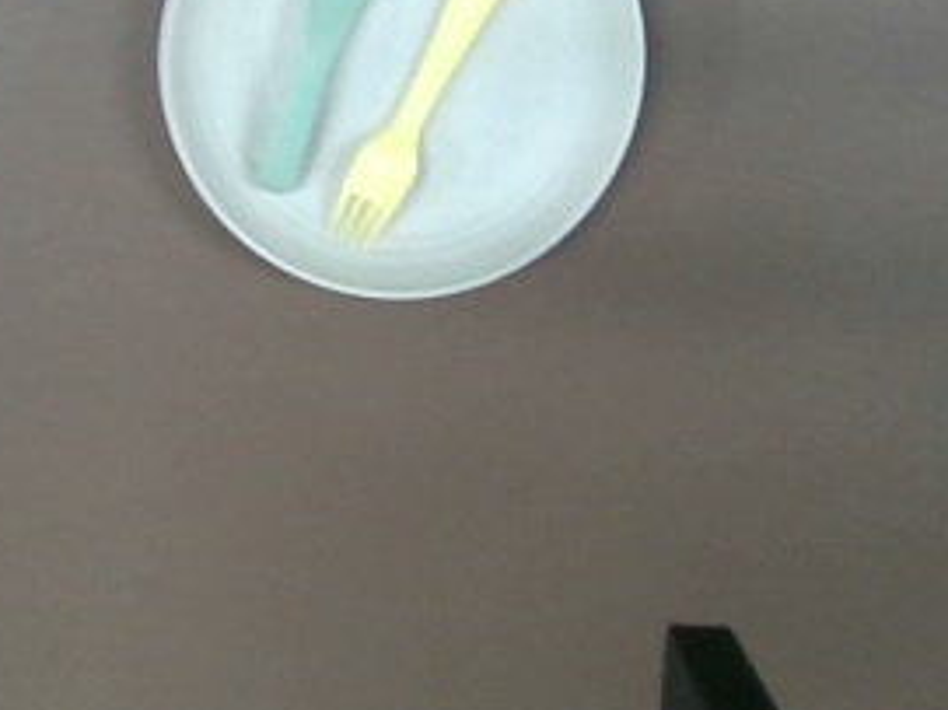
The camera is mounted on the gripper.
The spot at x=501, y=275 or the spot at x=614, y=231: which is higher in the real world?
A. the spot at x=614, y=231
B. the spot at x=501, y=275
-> B
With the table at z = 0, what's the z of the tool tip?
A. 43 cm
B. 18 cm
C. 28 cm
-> A
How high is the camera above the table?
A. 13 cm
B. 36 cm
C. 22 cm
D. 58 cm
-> D
